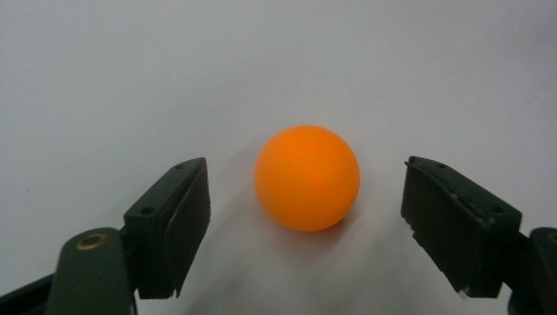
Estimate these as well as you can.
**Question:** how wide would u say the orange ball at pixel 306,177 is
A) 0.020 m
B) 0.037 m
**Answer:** B

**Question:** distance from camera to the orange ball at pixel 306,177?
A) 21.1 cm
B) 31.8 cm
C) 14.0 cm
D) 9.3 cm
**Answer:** D

